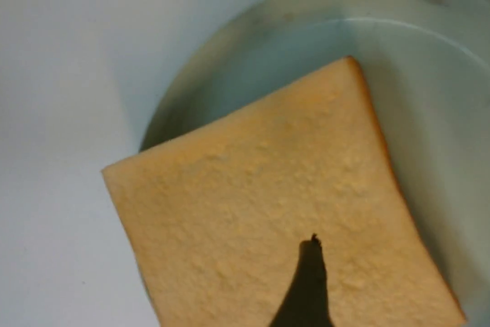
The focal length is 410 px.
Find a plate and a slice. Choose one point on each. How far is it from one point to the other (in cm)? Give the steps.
Plate: pixel (450, 57), depth ≈ 18.2 cm
Slice: pixel (276, 176), depth ≈ 18.3 cm
Difference across the image ≈ 9.3 cm
Depth difference = 18.3 − 18.2 = 0.1 cm
Straight-line distance = √(difference across the image² + depth difference²) = √(9.3² + 0.1²) = 9.3 cm
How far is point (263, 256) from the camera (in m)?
0.183
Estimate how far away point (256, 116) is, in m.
0.187
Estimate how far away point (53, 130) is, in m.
0.257
